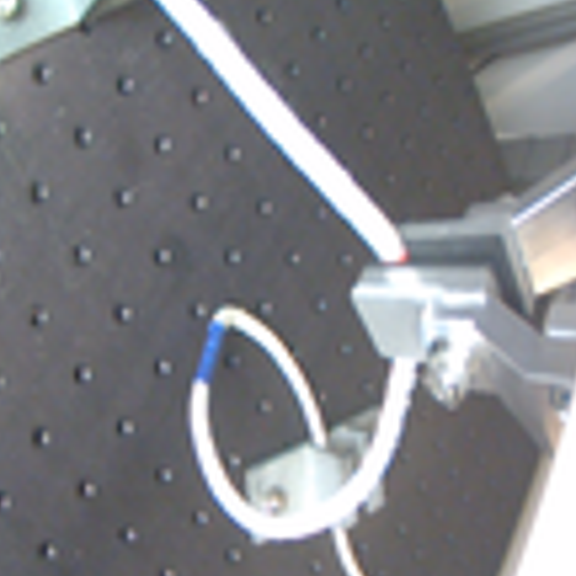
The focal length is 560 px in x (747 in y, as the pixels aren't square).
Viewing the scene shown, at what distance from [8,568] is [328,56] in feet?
0.79

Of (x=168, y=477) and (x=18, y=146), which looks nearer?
(x=18, y=146)

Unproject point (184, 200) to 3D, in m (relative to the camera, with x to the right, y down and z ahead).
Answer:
(-0.045, -0.029, 0.239)

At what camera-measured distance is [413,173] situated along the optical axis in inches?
13.15

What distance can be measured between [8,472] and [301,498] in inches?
5.82

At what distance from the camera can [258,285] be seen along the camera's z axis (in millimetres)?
264

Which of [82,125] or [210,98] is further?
[210,98]

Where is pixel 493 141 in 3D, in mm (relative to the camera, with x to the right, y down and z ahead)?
(153, -82, 394)

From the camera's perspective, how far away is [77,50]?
0.677 ft

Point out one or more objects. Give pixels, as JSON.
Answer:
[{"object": "blue band", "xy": [216, 354]}]

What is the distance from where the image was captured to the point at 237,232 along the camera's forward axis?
0.26 metres

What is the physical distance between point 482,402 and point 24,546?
312 millimetres

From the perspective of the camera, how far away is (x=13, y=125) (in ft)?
0.63

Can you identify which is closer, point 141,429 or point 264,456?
point 141,429

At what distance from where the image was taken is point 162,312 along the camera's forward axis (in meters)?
0.23

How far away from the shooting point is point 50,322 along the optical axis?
0.20m

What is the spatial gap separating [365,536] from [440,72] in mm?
226

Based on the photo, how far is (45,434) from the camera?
8.12 inches
